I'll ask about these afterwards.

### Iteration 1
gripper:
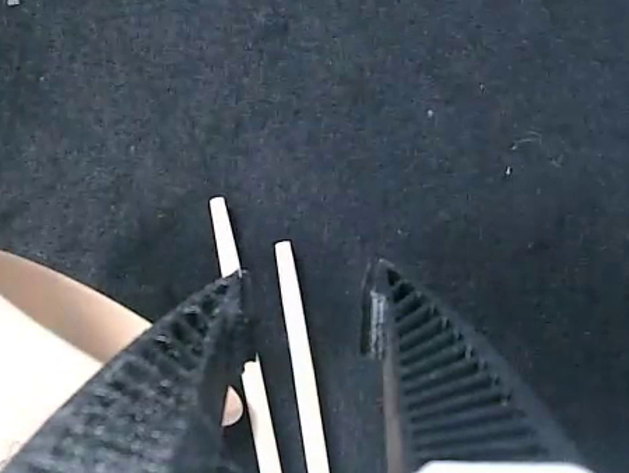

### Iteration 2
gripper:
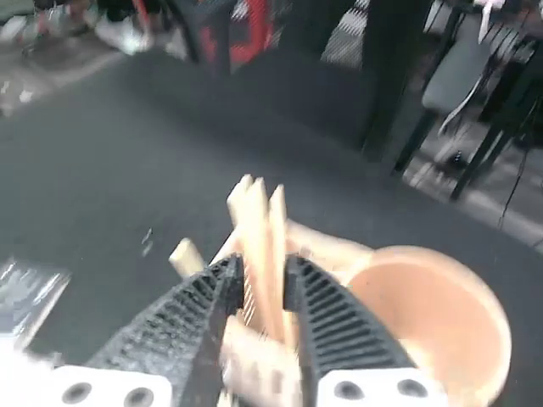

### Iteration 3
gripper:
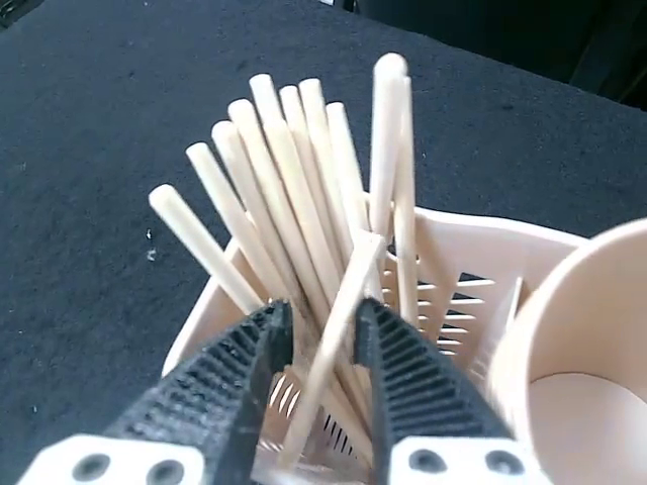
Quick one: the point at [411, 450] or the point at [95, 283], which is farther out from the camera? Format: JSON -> {"result": "point at [95, 283]"}
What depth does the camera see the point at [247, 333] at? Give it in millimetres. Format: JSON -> {"result_mm": 113}
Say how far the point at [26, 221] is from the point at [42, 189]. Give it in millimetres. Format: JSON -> {"result_mm": 27}
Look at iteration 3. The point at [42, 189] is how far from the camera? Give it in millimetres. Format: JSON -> {"result_mm": 339}
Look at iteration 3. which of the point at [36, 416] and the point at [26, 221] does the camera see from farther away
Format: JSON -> {"result": "point at [26, 221]"}
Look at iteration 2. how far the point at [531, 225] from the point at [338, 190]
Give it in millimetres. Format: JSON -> {"result_mm": 1028}
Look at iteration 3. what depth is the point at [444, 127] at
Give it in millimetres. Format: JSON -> {"result_mm": 306}
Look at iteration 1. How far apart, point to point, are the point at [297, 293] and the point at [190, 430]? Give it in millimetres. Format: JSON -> {"result_mm": 92}
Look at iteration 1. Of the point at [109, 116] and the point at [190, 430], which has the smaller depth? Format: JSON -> {"result": "point at [190, 430]"}
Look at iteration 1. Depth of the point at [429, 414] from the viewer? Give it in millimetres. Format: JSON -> {"result_mm": 96}
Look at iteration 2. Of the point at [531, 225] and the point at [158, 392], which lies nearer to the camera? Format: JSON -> {"result": "point at [158, 392]"}
